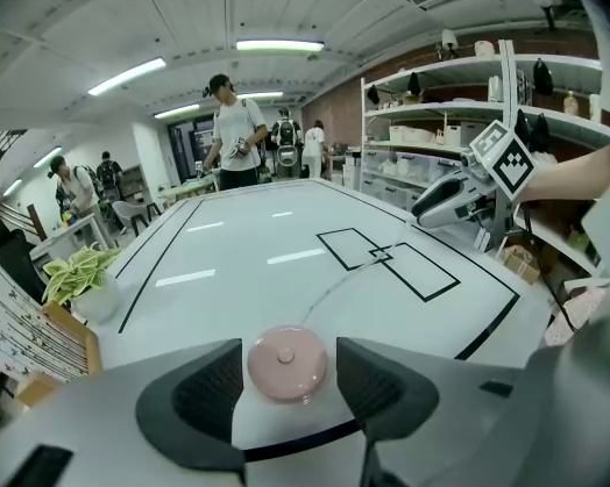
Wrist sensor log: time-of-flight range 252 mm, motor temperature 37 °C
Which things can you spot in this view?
Round pink object, gripper jaws, potted plant, shelves, people, table
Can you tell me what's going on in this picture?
A gripper's dark jaws are open around a round pink object, with another handheld gripper at the right and several people in the background.
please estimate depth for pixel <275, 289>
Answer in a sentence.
By my estimate, pixel <275, 289> is 0.170 m from the camera.
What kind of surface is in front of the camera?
A white tabletop with black lines
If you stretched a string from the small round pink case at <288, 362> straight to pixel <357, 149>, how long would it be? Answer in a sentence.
From the small round pink case at <288, 362> to pixel <357, 149> it is 3.816 m.
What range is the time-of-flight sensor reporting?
The time-of-flight sensor reports a range of 252 mm.
